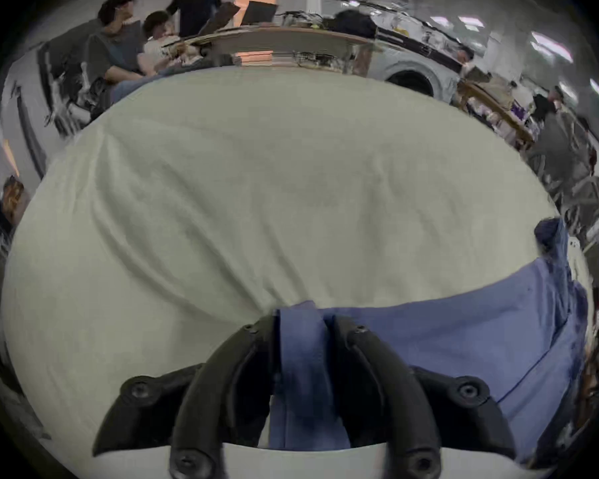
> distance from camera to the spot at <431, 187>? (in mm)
Depth: 172 mm.
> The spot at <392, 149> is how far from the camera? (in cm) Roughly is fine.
I'd estimate 20 cm.
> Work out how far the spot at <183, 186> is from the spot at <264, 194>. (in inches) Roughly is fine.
Around 3 in, point to point.
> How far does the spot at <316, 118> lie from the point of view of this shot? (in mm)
It's roughly 228 mm from the lens.
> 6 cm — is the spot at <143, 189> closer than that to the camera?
no
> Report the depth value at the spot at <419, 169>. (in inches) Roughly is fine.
Roughly 7 in from the viewpoint.
